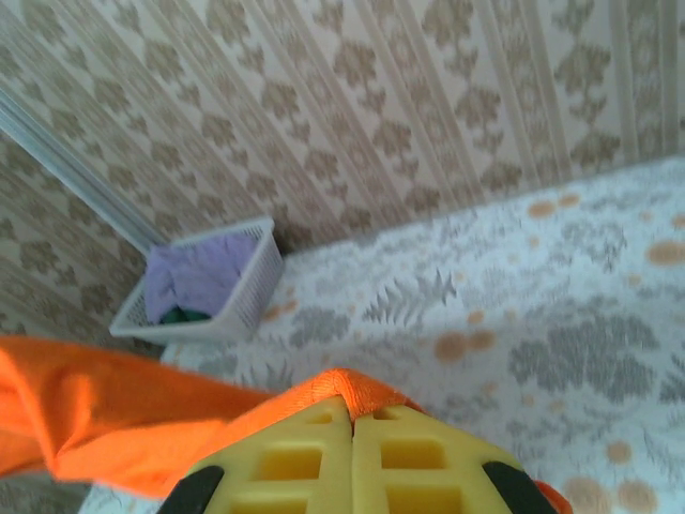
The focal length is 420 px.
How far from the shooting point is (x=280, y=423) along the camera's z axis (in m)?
0.077

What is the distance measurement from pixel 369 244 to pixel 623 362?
0.452 metres

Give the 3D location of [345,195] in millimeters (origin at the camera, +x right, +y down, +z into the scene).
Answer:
(-1, -117, 799)

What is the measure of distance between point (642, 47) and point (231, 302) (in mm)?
686

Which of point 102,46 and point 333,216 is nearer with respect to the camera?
point 102,46

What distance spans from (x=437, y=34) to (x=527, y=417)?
0.493 m

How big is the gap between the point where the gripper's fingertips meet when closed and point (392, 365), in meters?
0.505

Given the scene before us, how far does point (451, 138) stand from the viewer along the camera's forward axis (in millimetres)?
671

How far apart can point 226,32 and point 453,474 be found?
0.692 meters

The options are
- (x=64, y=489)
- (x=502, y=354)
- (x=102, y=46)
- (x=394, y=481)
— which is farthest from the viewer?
(x=64, y=489)

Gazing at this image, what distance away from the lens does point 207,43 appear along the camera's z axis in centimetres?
63.2

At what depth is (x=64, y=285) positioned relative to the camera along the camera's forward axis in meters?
0.819

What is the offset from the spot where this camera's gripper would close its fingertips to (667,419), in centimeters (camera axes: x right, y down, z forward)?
(30.1, 11.7, 29.5)

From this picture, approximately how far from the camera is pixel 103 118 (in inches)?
30.40

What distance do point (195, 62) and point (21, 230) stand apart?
46.4cm

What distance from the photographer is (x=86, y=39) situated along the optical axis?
26.08 inches

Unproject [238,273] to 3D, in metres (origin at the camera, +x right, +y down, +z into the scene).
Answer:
(-0.215, 0.034, 0.834)

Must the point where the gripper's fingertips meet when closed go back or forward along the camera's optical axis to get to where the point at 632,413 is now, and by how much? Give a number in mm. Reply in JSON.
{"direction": "forward", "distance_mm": 311}

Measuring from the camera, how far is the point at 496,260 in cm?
61.6

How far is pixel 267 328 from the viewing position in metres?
0.771

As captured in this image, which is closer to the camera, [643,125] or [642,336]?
[642,336]

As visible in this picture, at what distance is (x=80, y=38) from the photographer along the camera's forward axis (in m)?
0.663

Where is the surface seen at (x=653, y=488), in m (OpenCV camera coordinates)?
(0.268, 0.202, 0.360)

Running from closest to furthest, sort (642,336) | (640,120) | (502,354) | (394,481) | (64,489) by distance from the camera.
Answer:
(394,481) → (642,336) → (502,354) → (640,120) → (64,489)

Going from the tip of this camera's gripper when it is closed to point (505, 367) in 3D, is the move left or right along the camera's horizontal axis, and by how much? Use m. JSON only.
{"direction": "right", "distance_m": 0.191}

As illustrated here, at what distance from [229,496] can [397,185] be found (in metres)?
0.728

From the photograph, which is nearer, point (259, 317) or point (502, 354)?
point (502, 354)
